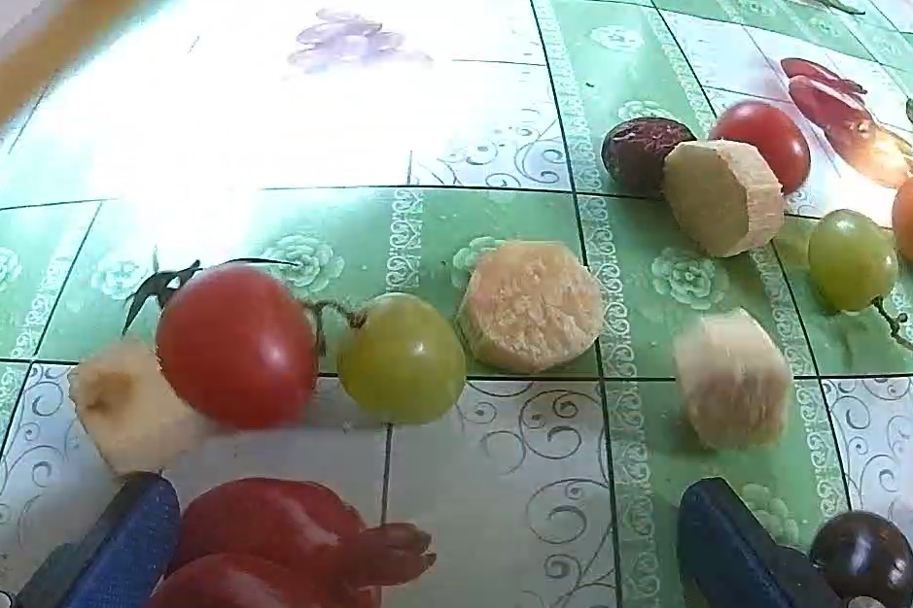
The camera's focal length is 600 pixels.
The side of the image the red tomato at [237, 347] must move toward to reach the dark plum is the right.
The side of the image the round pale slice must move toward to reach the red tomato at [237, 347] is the left.
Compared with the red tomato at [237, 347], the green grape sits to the right in the photo.
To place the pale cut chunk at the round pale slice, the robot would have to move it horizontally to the right in the image.
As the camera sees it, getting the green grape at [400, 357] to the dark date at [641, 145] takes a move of 63 mm to the right, 55 mm up and 40 mm forward.
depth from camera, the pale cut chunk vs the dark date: closer
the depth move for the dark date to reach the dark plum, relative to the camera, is closer
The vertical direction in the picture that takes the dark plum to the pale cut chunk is up.
